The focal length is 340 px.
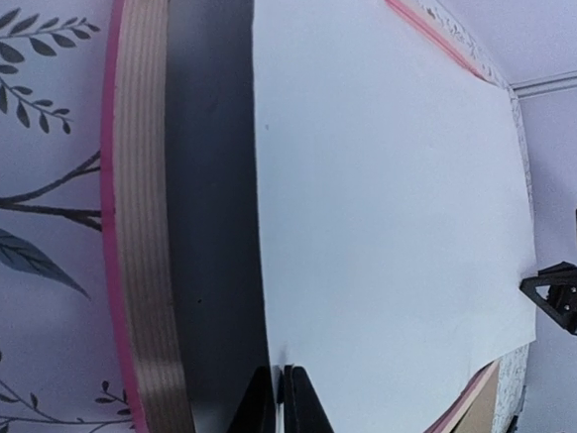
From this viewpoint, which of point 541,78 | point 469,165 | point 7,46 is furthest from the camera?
point 541,78

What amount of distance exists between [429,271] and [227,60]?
0.585 feet

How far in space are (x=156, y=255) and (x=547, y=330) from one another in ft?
2.810

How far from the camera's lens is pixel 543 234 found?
61.3 cm

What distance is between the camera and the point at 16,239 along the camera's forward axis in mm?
71

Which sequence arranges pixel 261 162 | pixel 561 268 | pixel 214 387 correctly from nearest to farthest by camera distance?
pixel 214 387
pixel 261 162
pixel 561 268

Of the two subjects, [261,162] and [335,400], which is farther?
[335,400]

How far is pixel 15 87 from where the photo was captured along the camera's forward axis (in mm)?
69

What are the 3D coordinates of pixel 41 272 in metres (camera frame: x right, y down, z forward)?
(-0.068, 0.016, 0.075)

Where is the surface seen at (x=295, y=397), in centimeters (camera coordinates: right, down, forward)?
(0.2, 4.4, 7.4)

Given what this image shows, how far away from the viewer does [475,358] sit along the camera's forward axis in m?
0.272

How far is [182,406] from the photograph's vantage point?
0.084 meters

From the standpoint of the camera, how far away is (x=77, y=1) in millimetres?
80

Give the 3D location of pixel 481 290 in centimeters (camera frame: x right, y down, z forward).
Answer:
(18.3, 7.1, 28.1)

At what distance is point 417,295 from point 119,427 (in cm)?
17.8

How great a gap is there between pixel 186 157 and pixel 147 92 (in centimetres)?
2.6

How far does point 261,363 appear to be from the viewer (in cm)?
11.9

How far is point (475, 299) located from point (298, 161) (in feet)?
0.765

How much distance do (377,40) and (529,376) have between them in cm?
87.5

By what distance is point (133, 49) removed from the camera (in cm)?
8.3

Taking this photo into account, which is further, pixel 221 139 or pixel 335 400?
pixel 335 400

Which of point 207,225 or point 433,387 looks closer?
point 207,225

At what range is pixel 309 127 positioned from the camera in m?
0.144
